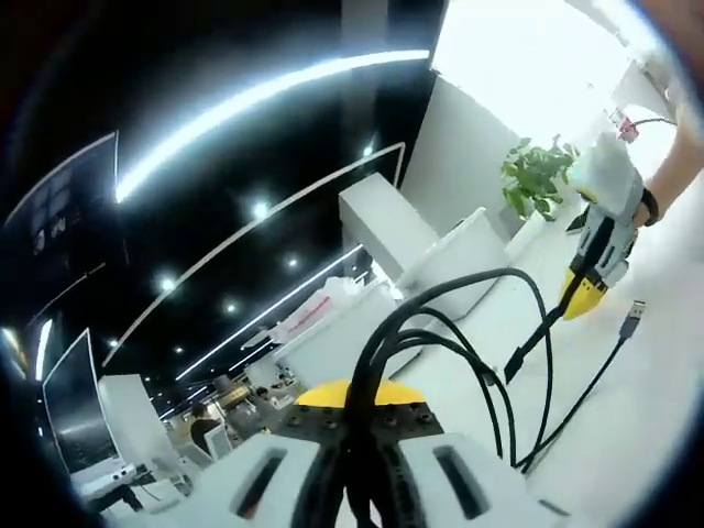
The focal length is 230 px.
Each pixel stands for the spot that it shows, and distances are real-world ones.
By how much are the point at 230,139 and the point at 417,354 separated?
239.2 centimetres

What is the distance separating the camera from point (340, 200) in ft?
11.116

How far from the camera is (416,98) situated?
8.431 ft

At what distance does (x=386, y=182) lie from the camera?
3.362 meters

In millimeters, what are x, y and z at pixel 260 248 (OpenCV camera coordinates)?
(-1621, -326, 3497)

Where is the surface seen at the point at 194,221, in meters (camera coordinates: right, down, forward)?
(-2.013, -0.563, 2.243)

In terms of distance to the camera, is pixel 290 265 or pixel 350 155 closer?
pixel 350 155

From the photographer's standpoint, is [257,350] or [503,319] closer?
[503,319]

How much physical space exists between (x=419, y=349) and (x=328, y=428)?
2.258ft

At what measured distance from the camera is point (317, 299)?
70.8 centimetres

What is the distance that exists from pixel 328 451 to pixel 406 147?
13.493ft

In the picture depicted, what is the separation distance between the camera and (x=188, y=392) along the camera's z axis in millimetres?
3993

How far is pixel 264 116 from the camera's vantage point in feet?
5.884

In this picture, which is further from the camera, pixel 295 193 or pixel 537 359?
pixel 295 193

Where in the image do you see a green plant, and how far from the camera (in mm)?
[539,176], 636 mm

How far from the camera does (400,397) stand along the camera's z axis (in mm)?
84

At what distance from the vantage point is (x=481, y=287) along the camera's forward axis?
712mm

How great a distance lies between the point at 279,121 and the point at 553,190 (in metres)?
2.408
